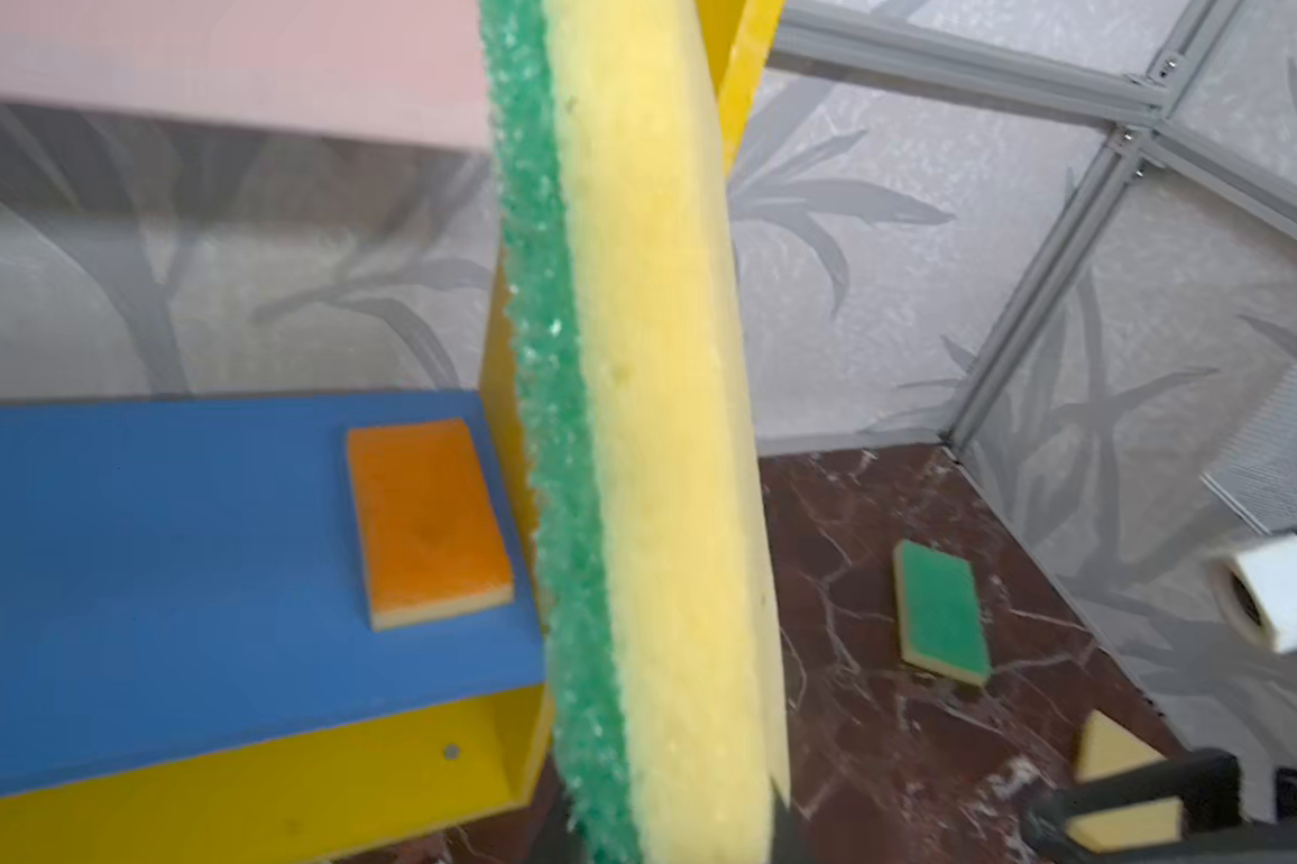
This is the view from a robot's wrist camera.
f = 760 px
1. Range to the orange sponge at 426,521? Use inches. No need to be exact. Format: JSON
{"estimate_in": 16}
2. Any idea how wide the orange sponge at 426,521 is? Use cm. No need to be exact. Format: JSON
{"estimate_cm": 7}
